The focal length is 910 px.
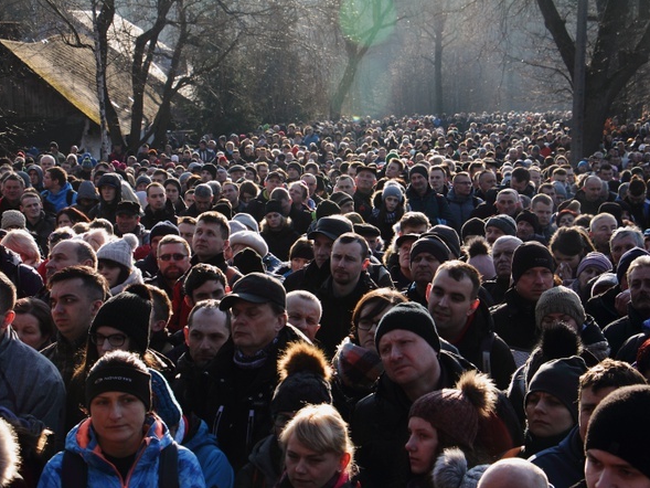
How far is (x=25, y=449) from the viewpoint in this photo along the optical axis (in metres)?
4.07

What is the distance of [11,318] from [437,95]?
61.5m

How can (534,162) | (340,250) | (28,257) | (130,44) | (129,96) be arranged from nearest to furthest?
(340,250)
(28,257)
(534,162)
(130,44)
(129,96)

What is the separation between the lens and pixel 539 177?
56.0 feet

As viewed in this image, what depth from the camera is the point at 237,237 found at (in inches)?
335

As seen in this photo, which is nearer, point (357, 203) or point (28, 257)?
point (28, 257)

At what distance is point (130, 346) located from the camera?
4.71 meters

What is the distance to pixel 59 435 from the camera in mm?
4584

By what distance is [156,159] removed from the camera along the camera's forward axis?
2478cm

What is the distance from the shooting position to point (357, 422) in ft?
14.2

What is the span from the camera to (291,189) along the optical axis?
12.5 meters

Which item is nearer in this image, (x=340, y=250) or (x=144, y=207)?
(x=340, y=250)

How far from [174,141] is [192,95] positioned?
296 inches

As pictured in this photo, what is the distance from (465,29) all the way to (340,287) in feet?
79.5

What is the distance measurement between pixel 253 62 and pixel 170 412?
3518cm

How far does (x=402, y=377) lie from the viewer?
424 cm

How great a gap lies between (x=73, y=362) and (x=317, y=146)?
28.4 metres

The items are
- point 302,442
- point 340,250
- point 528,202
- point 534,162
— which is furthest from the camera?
point 534,162

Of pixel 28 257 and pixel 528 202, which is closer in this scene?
pixel 28 257

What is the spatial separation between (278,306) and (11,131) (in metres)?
13.6

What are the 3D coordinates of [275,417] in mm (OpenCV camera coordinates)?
(-226, 791, 4159)

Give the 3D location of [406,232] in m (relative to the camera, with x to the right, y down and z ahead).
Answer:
(0.79, -0.11, 8.78)

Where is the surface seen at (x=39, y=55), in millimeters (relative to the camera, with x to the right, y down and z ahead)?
(-10760, -7084, 34488)
